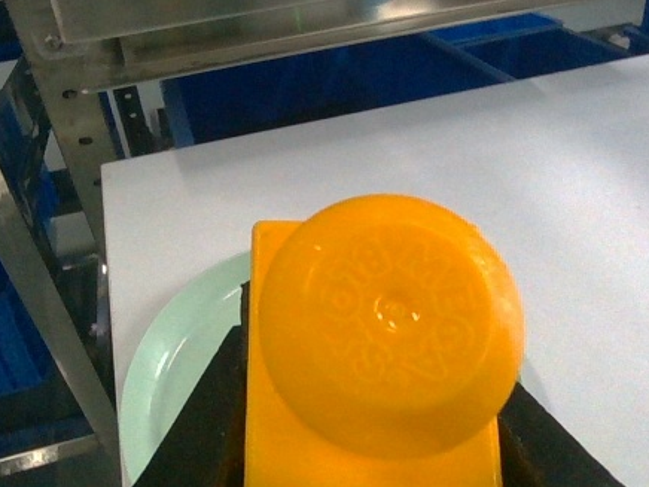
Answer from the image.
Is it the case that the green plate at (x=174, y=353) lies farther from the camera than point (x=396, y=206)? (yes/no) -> Yes.
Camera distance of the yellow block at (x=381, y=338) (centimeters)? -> 6.3cm.
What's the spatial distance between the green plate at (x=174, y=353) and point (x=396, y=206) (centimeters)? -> 26.5cm.
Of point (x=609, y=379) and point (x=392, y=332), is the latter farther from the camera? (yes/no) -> No.
